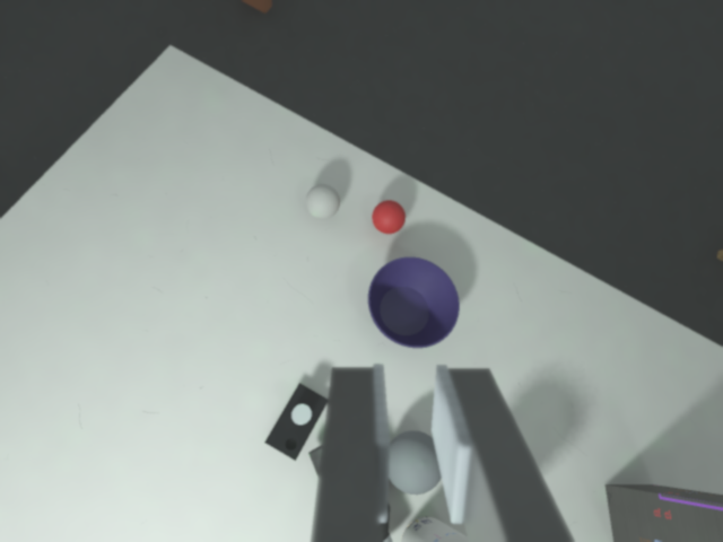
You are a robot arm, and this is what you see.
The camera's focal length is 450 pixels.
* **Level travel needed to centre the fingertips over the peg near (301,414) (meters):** 0.014
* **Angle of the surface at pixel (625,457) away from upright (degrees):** 90
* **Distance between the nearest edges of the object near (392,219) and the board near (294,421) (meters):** 0.191
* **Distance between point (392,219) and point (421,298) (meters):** 0.096
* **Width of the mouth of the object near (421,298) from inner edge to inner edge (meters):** 0.095
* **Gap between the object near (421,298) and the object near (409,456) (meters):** 0.079
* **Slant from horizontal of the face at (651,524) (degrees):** 90
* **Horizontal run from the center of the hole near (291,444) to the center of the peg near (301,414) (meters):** 0.028
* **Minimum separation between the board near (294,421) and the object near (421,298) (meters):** 0.085
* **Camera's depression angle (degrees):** 69
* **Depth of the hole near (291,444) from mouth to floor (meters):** 0.007
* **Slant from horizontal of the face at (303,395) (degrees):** 0
